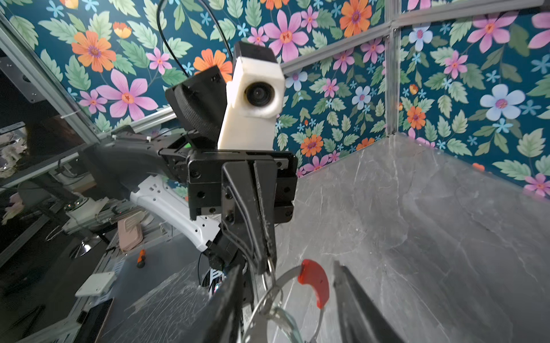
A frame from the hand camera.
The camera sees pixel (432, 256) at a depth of 43.7 cm.
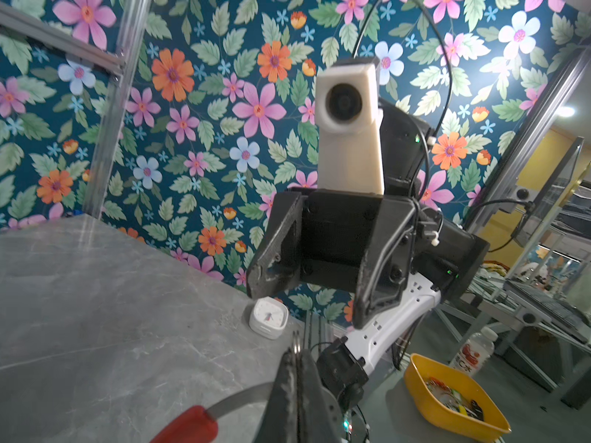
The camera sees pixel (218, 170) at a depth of 71.9 cm.
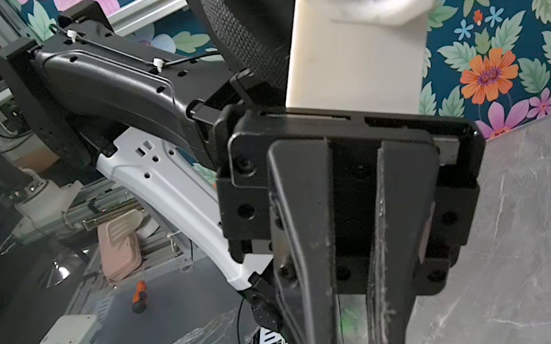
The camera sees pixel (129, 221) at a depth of 101.3 cm.
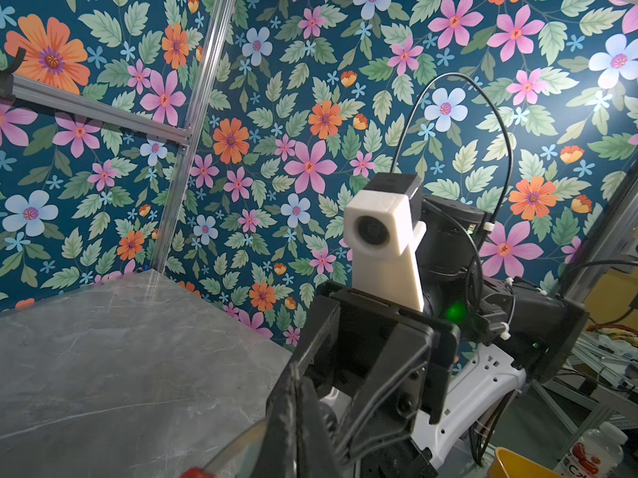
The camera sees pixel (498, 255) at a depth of 66.1 cm.
